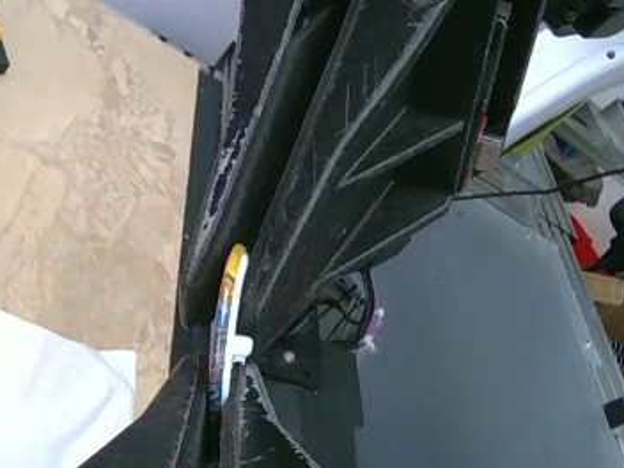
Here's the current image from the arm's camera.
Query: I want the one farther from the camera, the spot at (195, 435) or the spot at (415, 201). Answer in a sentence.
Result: Seen from the camera, of the spot at (195, 435) and the spot at (415, 201) the further one is the spot at (415, 201).
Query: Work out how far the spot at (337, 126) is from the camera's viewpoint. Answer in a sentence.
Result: From the viewpoint of this photo, the spot at (337, 126) is 14.1 cm away.
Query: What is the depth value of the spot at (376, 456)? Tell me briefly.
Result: The spot at (376, 456) sits 51.1 cm from the camera.
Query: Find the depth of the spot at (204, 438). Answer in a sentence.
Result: Relative to the camera, the spot at (204, 438) sits at a depth of 9.9 cm.
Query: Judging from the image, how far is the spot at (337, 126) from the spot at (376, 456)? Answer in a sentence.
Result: Measured in 3D, the distance from the spot at (337, 126) to the spot at (376, 456) is 41.7 cm.
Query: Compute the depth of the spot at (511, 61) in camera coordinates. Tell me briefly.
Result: The spot at (511, 61) sits 18.4 cm from the camera.
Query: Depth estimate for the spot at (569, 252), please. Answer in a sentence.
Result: The camera sees the spot at (569, 252) at a depth of 103.0 cm.
